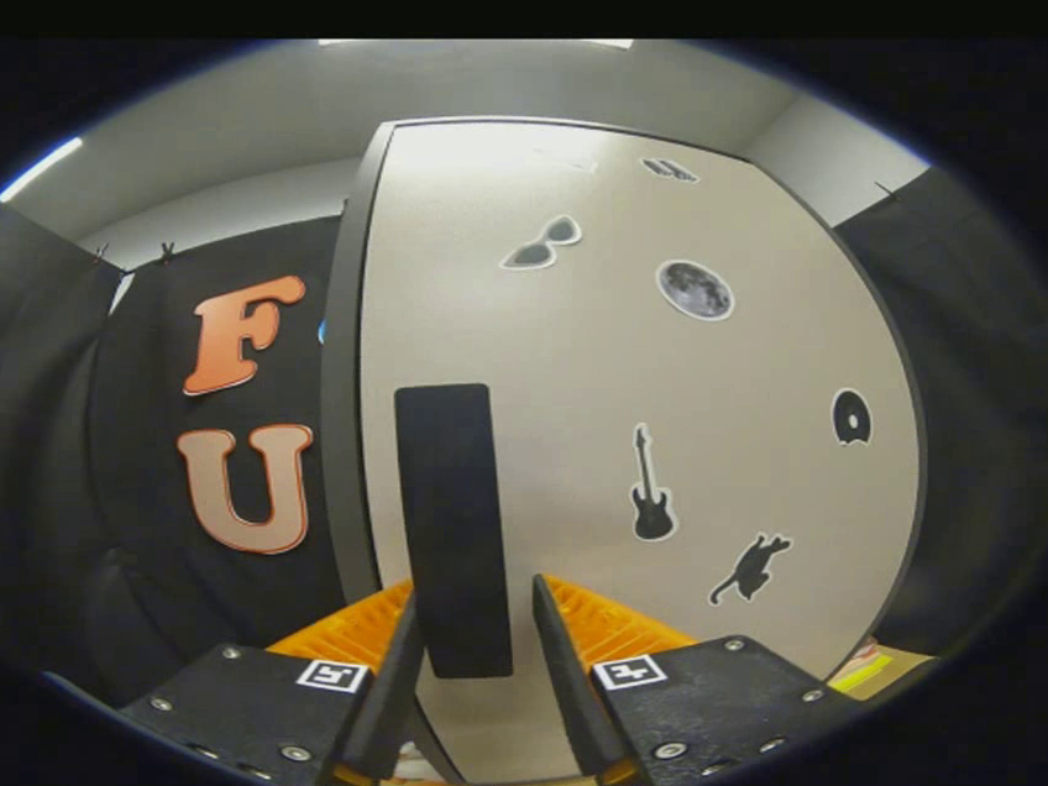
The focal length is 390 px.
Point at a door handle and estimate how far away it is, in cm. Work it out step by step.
Pixel: (451, 529)
Opposite edges: (407, 537), (500, 528)
Span in pixels = sqrt((500 - 407)^2 + (537 - 528)^2) = 93 px
Physical span: about 3.2 cm
Depth = focal length * physical span / span in pixels = 390 * 3.2 / 93 = 13.4 cm
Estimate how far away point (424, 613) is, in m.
0.124
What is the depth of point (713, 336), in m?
0.179
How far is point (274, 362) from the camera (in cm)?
70.3
